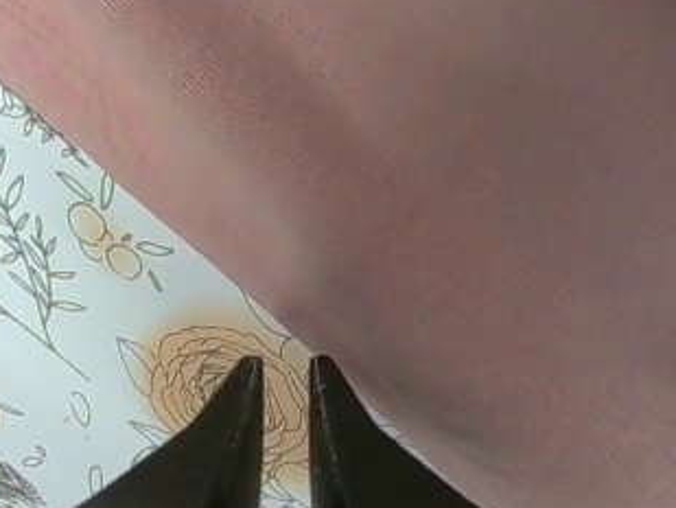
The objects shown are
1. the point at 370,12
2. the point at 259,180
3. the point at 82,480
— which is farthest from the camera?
the point at 82,480

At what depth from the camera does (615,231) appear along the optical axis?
135 millimetres

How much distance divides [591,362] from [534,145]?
4.2cm

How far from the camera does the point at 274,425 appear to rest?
183 millimetres

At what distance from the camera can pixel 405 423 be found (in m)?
0.169

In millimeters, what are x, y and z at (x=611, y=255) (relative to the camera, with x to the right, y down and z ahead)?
(43, 0, 137)

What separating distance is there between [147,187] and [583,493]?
0.332 ft

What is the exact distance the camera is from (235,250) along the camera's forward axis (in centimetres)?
16.2

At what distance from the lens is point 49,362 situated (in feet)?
0.646

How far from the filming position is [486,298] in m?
0.149

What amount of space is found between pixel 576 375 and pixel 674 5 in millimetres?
65

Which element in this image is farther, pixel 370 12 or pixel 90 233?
pixel 90 233

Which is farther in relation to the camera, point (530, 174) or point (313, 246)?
point (313, 246)

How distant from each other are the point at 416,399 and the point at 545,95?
0.065 m

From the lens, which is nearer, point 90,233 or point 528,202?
point 528,202

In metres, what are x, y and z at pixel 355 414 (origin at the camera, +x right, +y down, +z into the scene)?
(0.002, 0.021, 0.114)

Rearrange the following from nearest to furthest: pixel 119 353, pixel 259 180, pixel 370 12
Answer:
1. pixel 370 12
2. pixel 259 180
3. pixel 119 353

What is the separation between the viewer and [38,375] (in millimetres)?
202

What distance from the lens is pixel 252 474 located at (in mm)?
132

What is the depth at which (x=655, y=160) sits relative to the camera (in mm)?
127

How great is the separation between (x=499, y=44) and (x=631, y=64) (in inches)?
0.72

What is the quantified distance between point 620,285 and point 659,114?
3.0cm

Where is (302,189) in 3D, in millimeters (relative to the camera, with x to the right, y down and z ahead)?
(-6, -11, 150)
